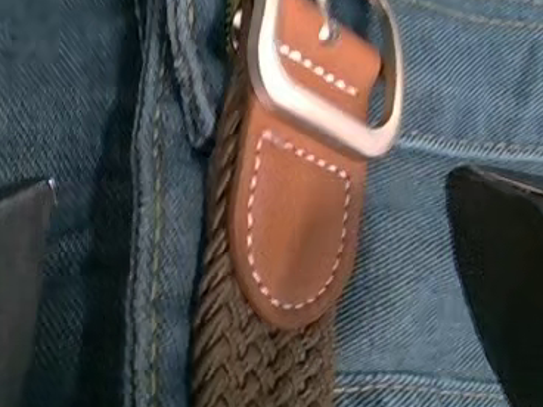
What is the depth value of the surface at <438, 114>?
Estimated at 136 mm.
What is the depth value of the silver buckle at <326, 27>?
Estimated at 111 mm.
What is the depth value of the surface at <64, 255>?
Estimated at 96 mm.
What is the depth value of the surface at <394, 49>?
Estimated at 125 mm.
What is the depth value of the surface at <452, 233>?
Estimated at 103 mm.
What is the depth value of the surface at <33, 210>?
Estimated at 86 mm.
